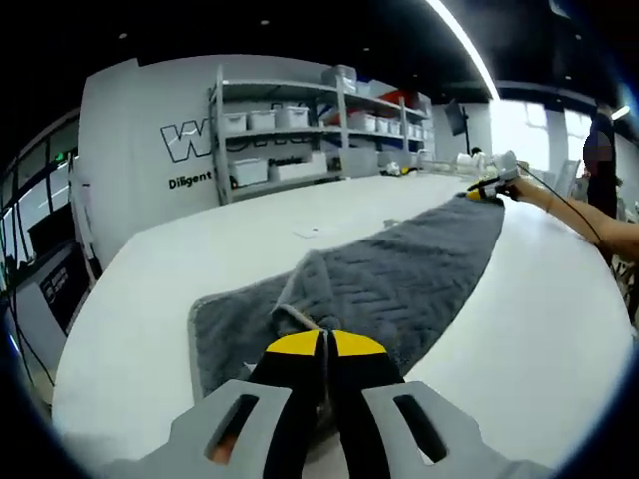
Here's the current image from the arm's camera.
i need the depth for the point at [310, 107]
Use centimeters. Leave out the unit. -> 270.2
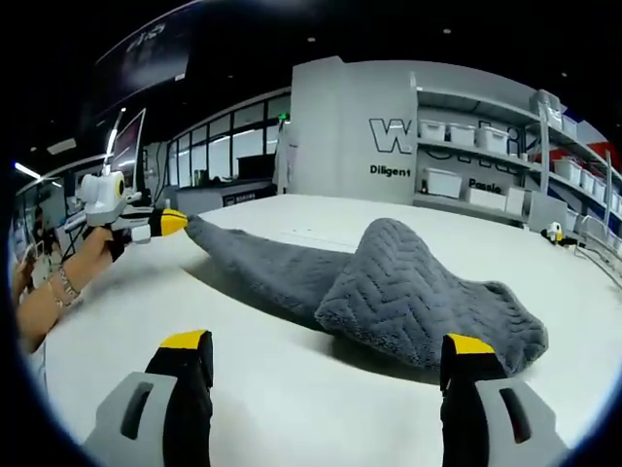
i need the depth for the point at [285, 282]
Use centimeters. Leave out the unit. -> 21.8
